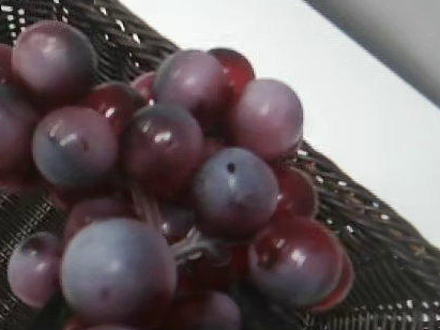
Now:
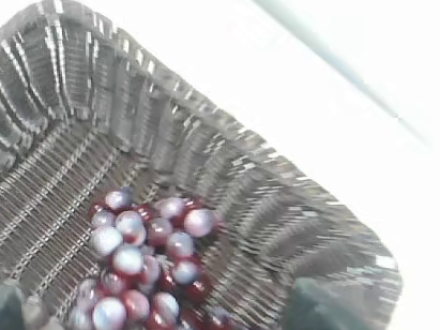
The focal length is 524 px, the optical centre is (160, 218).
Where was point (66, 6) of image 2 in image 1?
out of view
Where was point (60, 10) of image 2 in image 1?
out of view
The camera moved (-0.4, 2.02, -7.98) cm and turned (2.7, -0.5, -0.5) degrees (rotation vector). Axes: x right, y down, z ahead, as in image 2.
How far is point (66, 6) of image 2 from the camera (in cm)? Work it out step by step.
In image 1: out of view, so can't triangulate
Estimated depth ≈ 36.4 cm
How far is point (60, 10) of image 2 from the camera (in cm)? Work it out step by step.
In image 1: out of view, so can't triangulate
Estimated depth ≈ 36.2 cm
